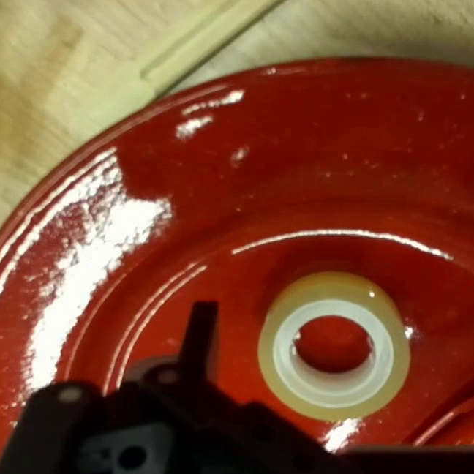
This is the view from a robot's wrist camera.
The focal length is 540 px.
Comparing the red plate and the tape roll, the smaller distance from the camera belongs to the red plate.
From the image, the width of the tape roll is estimated at 2 inches.
From the red plate at pixel (377, 146) to the tape roll at pixel (333, 386) it is 3 inches.
